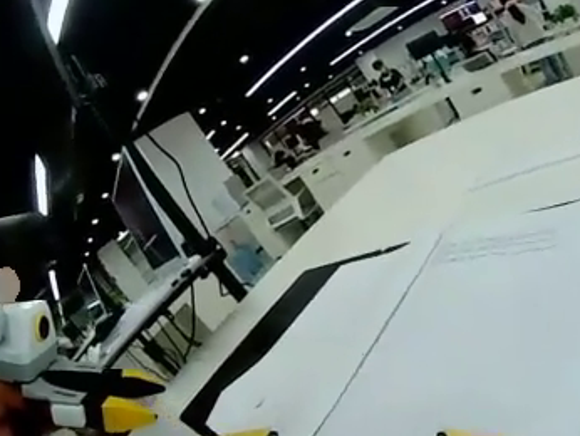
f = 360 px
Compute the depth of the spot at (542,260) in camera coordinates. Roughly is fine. The camera is 22 cm from the spot at (542,260).
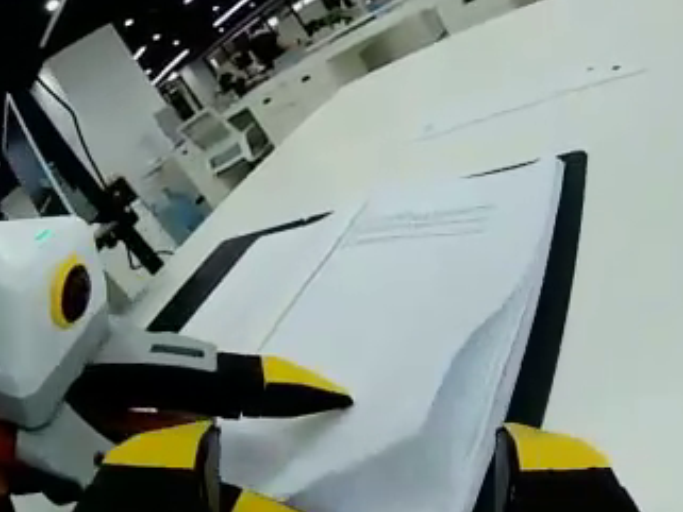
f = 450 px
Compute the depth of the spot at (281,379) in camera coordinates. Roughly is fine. The camera is 21 cm from the spot at (281,379).
